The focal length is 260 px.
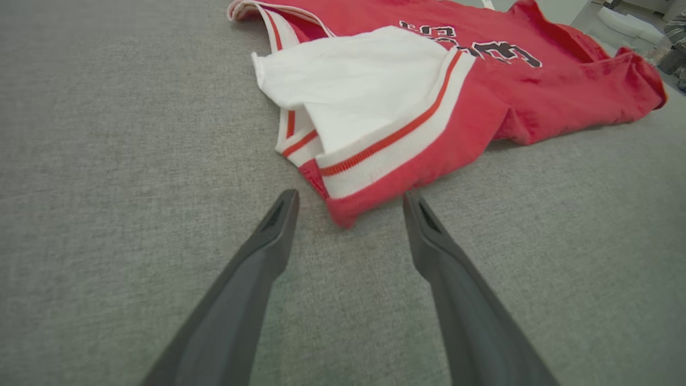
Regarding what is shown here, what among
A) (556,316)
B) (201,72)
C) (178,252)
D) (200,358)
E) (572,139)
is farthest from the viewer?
(572,139)

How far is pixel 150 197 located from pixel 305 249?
71 millimetres

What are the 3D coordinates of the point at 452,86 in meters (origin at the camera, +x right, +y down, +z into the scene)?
(0.064, -0.058, 0.152)

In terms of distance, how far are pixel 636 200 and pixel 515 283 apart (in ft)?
0.474

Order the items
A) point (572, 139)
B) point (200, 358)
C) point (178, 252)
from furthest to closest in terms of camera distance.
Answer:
point (572, 139) > point (178, 252) > point (200, 358)

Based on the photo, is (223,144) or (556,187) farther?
(556,187)

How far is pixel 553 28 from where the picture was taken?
0.325 m

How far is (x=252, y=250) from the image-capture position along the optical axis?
0.251 feet

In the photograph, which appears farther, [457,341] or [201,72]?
[201,72]

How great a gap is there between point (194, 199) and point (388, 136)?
0.091 m

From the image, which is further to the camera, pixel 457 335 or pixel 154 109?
pixel 154 109

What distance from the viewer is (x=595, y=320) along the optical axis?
12.8 cm

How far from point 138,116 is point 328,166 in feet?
0.358

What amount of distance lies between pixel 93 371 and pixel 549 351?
180mm

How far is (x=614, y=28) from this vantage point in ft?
7.290

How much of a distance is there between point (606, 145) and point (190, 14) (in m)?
0.357

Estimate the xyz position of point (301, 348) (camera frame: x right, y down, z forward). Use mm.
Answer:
(-15, 61, 96)

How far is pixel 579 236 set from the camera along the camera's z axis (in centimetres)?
15.0

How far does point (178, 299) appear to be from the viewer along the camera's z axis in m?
0.095

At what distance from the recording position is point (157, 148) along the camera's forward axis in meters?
0.125

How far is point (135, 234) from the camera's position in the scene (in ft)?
0.338

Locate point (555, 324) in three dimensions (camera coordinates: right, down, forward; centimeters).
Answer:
(10.3, 6.7, 12.2)

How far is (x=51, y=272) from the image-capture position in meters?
0.090
